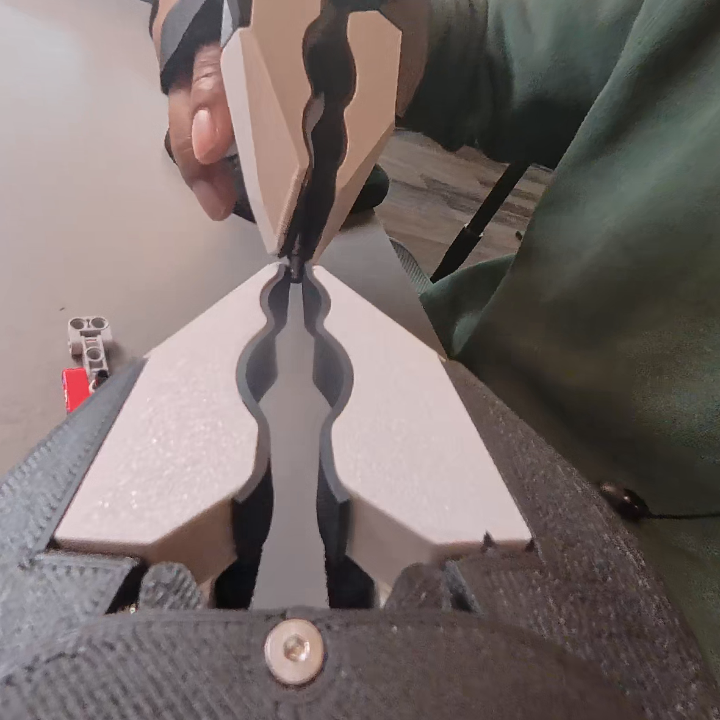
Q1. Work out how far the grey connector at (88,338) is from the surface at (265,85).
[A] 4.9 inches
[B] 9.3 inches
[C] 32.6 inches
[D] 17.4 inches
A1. A

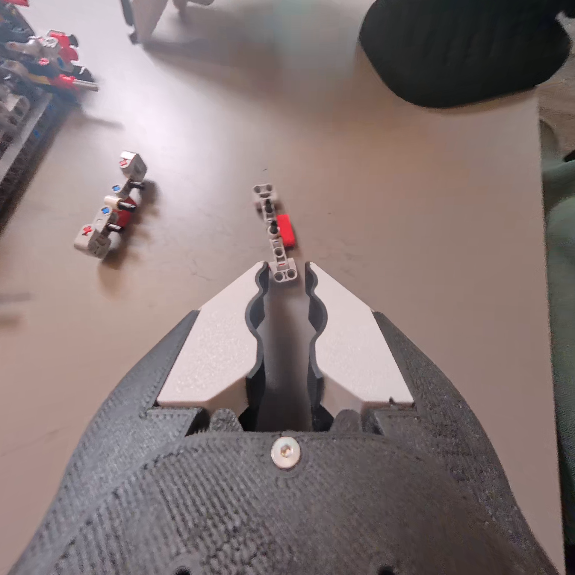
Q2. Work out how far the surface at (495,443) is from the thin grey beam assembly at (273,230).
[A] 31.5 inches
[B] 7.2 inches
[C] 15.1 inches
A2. B

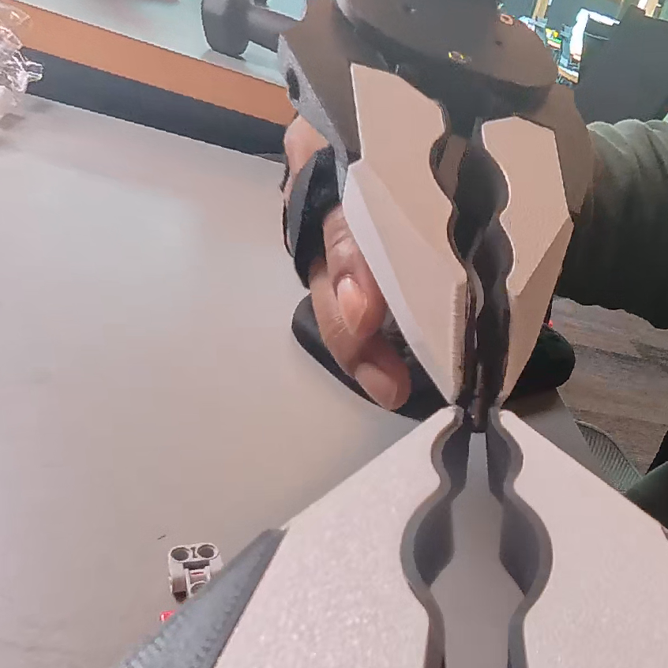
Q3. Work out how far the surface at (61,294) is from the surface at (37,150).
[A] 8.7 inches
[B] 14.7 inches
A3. A

